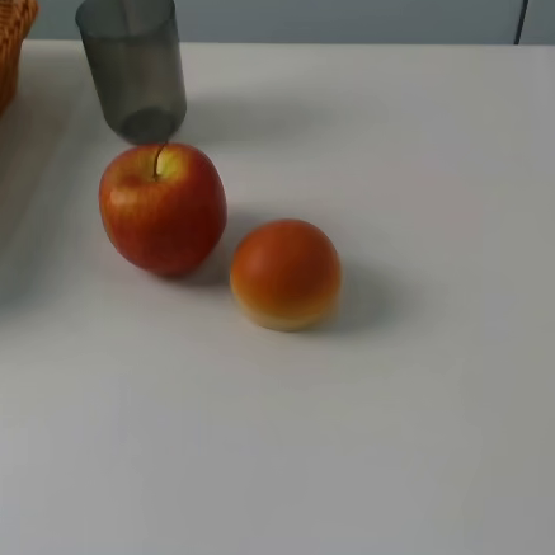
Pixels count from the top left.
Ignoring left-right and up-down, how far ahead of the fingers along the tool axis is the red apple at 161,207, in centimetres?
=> Roughly 34 cm
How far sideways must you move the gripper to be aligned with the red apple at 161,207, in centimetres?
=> Left: 4 cm
